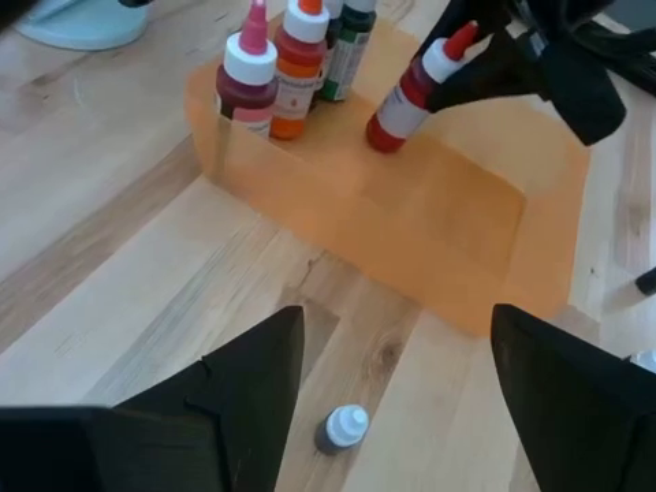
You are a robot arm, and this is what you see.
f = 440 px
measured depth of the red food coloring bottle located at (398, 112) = 329 millimetres.
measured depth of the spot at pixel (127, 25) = 356 millimetres.
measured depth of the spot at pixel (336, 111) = 379 millimetres.
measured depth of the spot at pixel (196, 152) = 315 millimetres.
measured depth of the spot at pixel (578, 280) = 348 millimetres.
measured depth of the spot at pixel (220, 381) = 69 millimetres.
